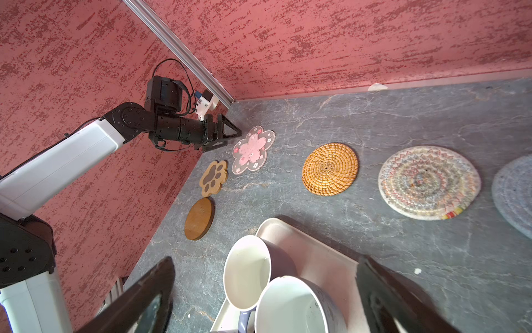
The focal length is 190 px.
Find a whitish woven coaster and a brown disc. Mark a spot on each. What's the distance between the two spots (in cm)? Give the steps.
Whitish woven coaster: at (429, 181), depth: about 25.5 cm
Brown disc: at (200, 216), depth: about 51.4 cm
Gap in the image plane: about 41.6 cm
Depth gap = 51.4 - 25.5 = 25.9 cm
Distance = sqrt(gap in the image plane^2 + depth gap^2) = sqrt(41.6^2 + 25.9^2) = 49.0 cm
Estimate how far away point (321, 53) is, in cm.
41.0
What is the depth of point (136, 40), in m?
0.581
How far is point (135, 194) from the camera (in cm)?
64.0
